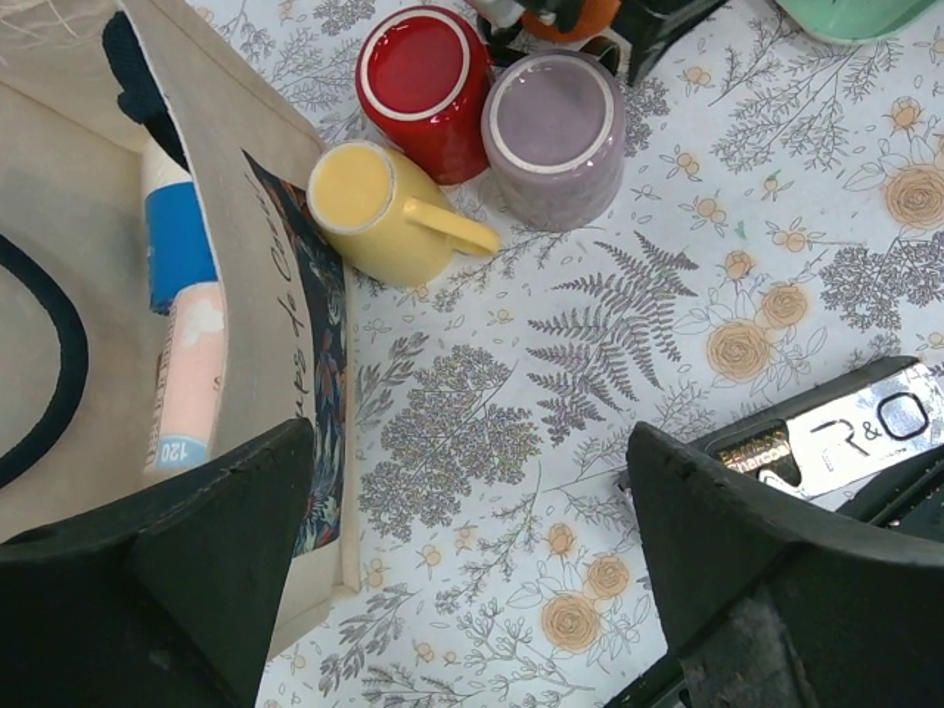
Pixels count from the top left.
Before I pick it up, is the lilac mug wider than 5.4 cm? Reply YES or NO. YES
If I'm looking through this camera, how far away is the lilac mug? 32.8 cm, roughly.
